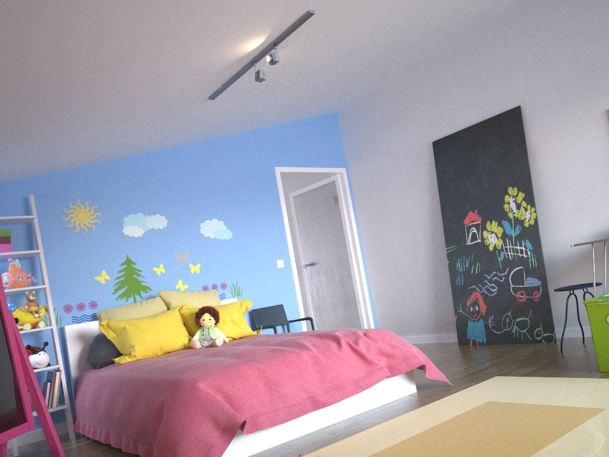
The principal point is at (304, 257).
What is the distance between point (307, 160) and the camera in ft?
19.5

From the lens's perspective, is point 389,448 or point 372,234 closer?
point 389,448

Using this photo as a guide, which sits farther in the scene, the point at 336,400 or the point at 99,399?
the point at 99,399

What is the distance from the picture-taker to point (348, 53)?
13.1 ft

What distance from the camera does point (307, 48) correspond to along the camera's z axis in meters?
3.51

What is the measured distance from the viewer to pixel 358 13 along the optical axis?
3.20 m

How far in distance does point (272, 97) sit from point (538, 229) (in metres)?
2.49

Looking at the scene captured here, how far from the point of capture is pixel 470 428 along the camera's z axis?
2387mm

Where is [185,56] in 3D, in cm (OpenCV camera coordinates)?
(-65, -110, 288)

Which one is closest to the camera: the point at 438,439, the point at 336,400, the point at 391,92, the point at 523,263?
the point at 438,439

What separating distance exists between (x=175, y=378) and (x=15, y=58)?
63.6 inches

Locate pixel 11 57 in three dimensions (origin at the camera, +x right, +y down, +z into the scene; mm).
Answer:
(-1221, -833, 2195)

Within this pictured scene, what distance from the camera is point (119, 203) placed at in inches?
180

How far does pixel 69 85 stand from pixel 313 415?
2.15 metres

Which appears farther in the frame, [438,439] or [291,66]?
[291,66]

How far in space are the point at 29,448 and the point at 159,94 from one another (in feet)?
8.53

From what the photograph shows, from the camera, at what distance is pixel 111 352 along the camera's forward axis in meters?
3.92

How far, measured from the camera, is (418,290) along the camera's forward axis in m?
5.62

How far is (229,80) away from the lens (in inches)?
140

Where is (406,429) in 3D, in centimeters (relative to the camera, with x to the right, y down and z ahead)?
(49, 83, 254)

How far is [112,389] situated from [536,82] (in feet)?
13.3

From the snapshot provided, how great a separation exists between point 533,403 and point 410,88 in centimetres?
378

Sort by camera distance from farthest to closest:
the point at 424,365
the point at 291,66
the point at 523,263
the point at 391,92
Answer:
the point at 391,92
the point at 523,263
the point at 291,66
the point at 424,365
